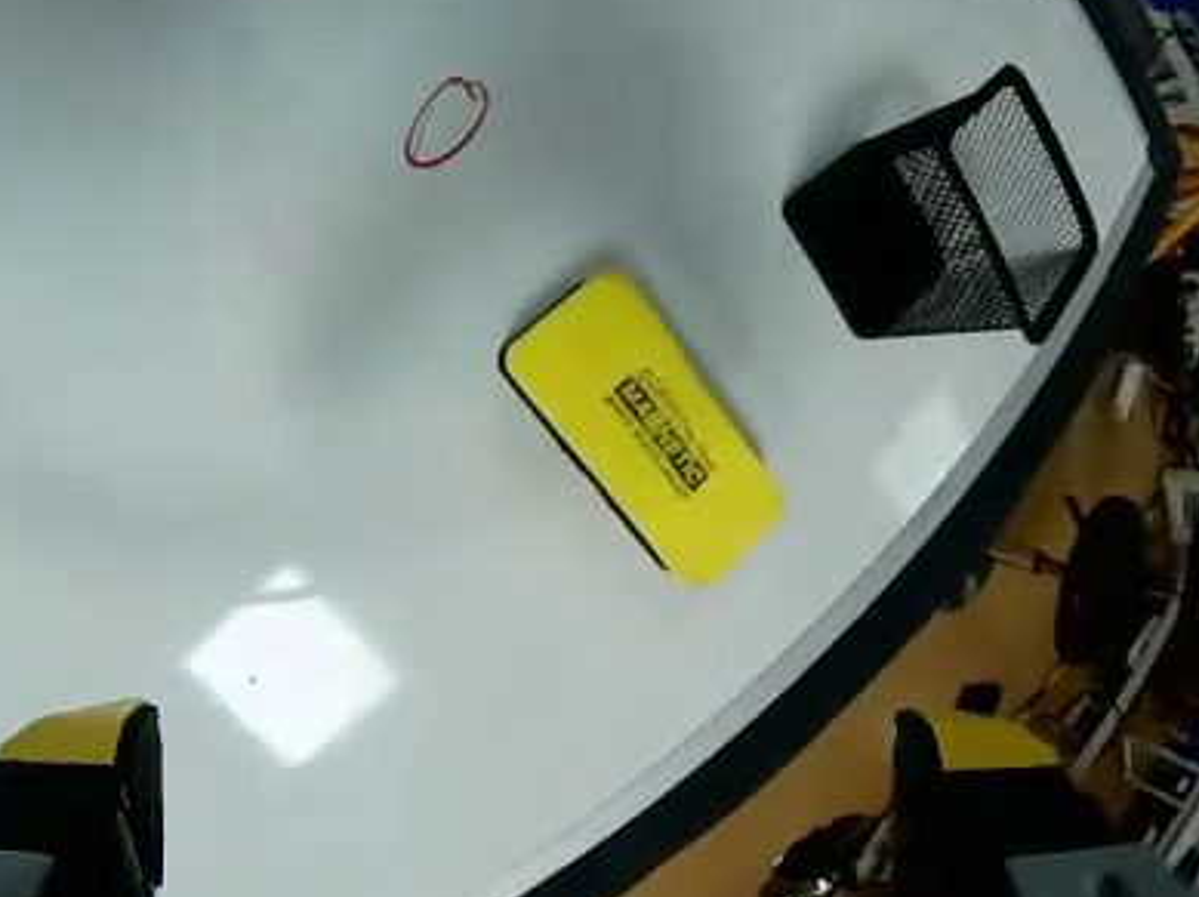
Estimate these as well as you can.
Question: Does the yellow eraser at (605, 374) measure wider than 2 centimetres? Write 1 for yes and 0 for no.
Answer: 1

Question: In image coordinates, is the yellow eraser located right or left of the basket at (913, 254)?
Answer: left

